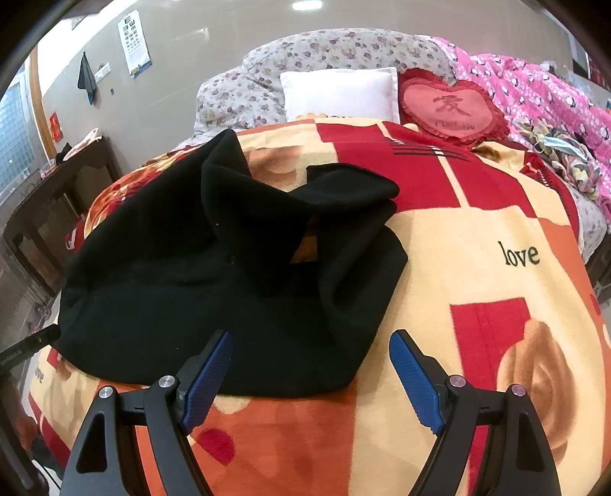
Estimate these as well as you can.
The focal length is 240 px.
(1) Depth comparison between the spot at [214, 282] and the red heart cushion at [454, 107]: which is farther? Answer in a sentence.
Solution: Ranking the spot at [214, 282] and the red heart cushion at [454, 107] by depth, the farther comes out as the red heart cushion.
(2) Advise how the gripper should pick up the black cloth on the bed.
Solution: Pinch a raised fold of the black cloth and lift it slowly so the blanket beneath isn't grabbed too.
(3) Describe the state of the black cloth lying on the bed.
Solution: Rumpled and partly bunched up
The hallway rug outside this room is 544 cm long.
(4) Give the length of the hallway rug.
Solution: The hallway rug is 544 cm long.
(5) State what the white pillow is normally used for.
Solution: Resting the head on
(6) Need depth of the white pillow at [339, 91] from the camera. (in millimeters) Roughly is fine. Answer in a sentence.
Solution: The distance from the camera to the white pillow at [339, 91] is 595 millimeters.
